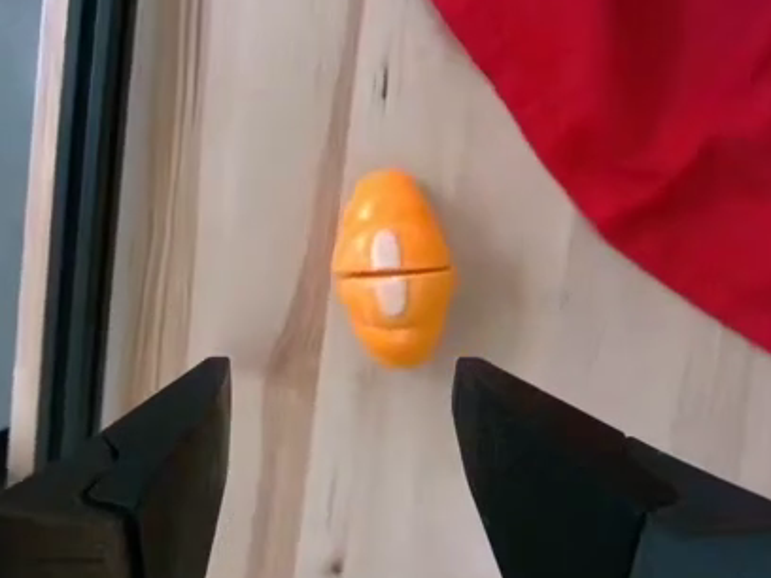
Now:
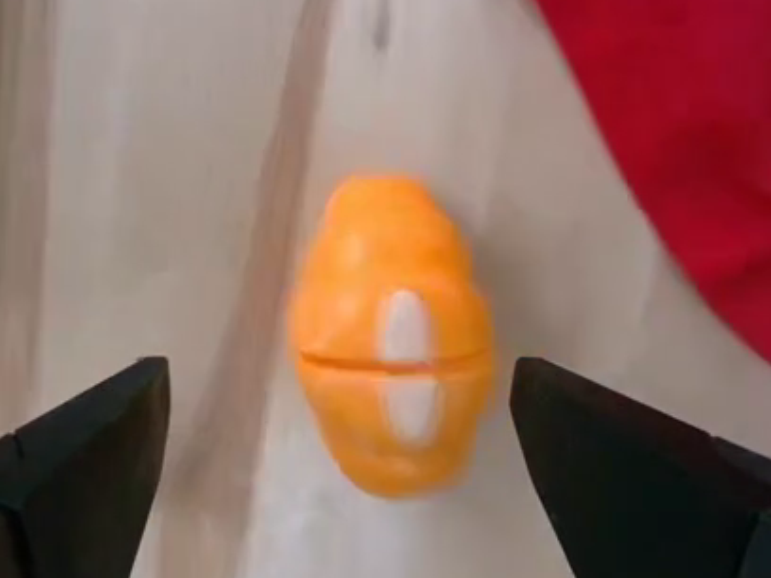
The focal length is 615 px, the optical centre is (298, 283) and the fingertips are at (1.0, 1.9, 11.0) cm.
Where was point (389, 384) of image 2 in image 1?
[378, 283]
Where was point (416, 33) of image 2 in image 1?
[405, 87]
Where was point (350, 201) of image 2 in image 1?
[365, 186]
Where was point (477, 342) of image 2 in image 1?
[433, 260]
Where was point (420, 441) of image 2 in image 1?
[400, 316]
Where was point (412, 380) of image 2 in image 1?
[392, 280]
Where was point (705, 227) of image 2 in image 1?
[599, 191]
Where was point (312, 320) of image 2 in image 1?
[340, 253]
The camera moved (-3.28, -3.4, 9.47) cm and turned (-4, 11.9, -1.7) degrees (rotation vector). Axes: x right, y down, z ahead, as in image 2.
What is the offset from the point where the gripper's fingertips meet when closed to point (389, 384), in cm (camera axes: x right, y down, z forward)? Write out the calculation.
Match in image 1: (378, 283)
Lens distortion: small
Corrected for the turn = (378, 283) rotated by (4, -11.9, 1.7) degrees = (250, 240)
Shift in y = 240 - 384 = -144 px
Pixels from centre = 240 - 283 = -43 px
Depth = (focal length · move down - pixels from centre · move ahead) / shift = (615 · (-3.4) - (-43) · 9.47) / (-144) = (-2091 - (-407.21)) / (-144) = -1683.79 / (-144) = 11.7 cm
Right of the camera = (x - centre x) · depth / focal length = (389 - 298) · 11.7 / 615 = 1.7 cm
Down from the camera = (y - centre y) · depth / focal length = (384 - 283) · 11.7 / 615 = 1.9 cm
From the fingertips = (right, down, depth) - fingertips = (1.7, 1.9, 11.7) - (1.0, 1.9, 11.0) = (0.7, 0.0, 0.7) cm
Would the fingertips close on that exact spot? maybe
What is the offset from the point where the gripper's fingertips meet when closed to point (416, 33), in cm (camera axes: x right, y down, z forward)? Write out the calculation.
Match in image 1: (405, 87)
Lens distortion: small
Corrected for the turn = (405, 87) rotated by (4, -11.9, 1.7) degrees = (284, 43)
Shift in x = 284 - 416 = -132 px
Pixels from centre = 284 - 298 = -14 px
Depth = (focal length · move right - pixels from centre · move ahead) / shift = (615 · (-3.28) - (-14) · 9.47) / (-132) = (-2017.2 - (-132.58)) / (-132) = -1884.62 / (-132) = 14.3 cm
Right of the camera = (x - centre x) · depth / focal length = (416 - 298) · 14.3 / 615 = 2.7 cm
Down from the camera = (y - centre y) · depth / focal length = (33 - 283) · 14.3 / 615 = -5.8 cm
From the fingertips = (right, down, depth) - fingertips = (2.7, -5.8, 14.3) - (1.0, 1.9, 11.0) = (1.7, -7.7, 3.3) cm
Would the fingertips close on that exact spot? no
